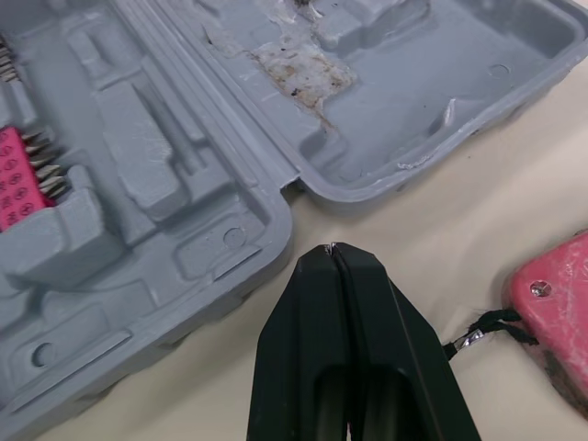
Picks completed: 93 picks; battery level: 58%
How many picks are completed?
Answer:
93 picks
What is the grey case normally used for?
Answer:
It is normally used for storing and carrying tools and their parts.
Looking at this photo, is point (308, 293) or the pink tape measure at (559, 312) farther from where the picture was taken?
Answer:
The pink tape measure at (559, 312).
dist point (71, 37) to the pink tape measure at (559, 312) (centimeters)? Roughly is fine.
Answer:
Approx. 23 cm.
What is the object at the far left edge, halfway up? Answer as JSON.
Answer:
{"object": "pink holder with metal bits"}
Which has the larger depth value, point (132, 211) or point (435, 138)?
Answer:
Point (132, 211).
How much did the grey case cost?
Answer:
I can't tell the grey case's price from the photo.
